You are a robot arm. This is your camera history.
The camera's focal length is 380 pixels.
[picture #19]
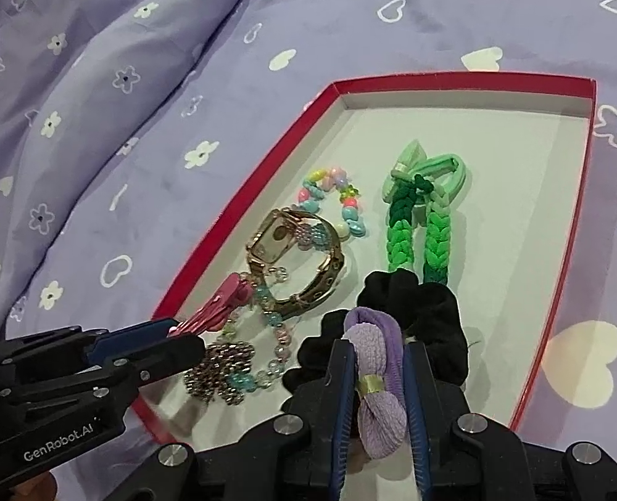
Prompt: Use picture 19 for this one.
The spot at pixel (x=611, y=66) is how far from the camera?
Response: Estimated at 18.2 cm.

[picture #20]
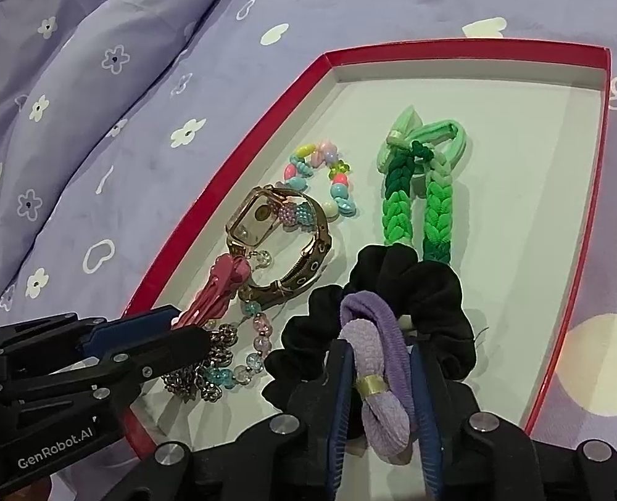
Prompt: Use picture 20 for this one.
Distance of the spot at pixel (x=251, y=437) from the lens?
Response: Around 7.5 cm.

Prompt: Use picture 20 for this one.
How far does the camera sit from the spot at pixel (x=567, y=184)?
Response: 13.9 cm from the camera.

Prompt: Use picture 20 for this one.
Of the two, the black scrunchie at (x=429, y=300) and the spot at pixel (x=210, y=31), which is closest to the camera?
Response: That would be the black scrunchie at (x=429, y=300).

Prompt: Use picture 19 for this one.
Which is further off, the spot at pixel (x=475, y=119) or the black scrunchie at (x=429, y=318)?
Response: The spot at pixel (x=475, y=119) is farther.

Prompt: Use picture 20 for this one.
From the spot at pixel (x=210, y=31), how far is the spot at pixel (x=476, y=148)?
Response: roughly 50.4 cm

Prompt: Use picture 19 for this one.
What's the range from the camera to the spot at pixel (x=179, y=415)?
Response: 20.6 cm, roughly.

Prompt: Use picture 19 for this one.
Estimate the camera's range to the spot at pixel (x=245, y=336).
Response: 21.4 cm.

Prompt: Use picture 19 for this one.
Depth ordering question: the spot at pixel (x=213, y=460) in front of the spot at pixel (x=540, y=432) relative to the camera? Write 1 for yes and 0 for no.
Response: 1

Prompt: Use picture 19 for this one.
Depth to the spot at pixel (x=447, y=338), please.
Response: 13.4 cm from the camera.

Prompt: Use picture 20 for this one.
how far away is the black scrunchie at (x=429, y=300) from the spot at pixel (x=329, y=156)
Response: Best guess: 13.1 cm.

